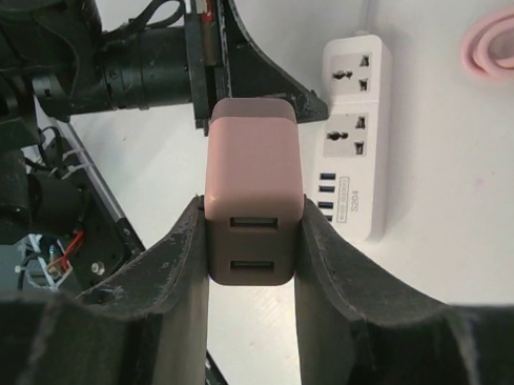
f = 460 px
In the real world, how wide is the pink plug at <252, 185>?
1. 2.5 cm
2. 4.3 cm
1.

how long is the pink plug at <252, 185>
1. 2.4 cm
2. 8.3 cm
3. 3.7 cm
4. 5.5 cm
4.

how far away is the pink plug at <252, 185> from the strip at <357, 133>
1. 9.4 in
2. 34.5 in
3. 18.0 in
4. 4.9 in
1.

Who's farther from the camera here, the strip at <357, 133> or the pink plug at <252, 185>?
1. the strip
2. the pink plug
1.

